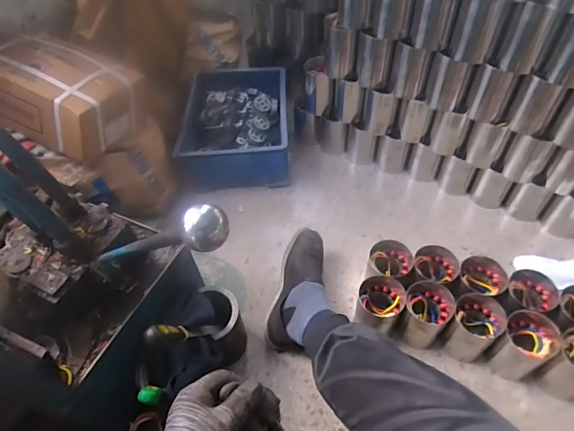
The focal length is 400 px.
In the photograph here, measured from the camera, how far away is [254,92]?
47.17 inches

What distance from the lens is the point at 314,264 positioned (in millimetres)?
901

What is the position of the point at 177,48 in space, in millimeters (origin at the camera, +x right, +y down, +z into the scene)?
(-292, -443, 1077)

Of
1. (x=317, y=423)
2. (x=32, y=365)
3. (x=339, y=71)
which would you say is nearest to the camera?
(x=32, y=365)

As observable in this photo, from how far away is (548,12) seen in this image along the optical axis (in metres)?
0.70

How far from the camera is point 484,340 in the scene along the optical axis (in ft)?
2.56

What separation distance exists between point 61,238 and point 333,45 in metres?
0.73

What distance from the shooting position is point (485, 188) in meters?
1.04

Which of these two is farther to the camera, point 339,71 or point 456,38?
point 339,71

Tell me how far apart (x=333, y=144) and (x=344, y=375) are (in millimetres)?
725

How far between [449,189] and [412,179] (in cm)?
11.9

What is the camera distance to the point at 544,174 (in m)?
0.92

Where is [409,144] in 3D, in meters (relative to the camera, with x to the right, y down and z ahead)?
(0.323, -0.187, 1.073)

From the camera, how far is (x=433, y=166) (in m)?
1.08

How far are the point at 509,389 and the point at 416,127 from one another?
0.62 meters

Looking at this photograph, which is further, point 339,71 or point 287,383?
point 339,71

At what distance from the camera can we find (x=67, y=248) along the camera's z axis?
1.922 ft

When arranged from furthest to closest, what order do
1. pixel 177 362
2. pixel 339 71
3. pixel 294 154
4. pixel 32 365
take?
pixel 294 154 → pixel 339 71 → pixel 177 362 → pixel 32 365

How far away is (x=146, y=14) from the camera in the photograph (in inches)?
36.87

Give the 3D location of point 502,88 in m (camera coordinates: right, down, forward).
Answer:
(0.448, -0.263, 0.842)

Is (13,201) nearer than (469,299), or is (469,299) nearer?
(13,201)

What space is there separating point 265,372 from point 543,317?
0.55 metres

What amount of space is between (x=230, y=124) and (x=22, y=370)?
80.6 centimetres
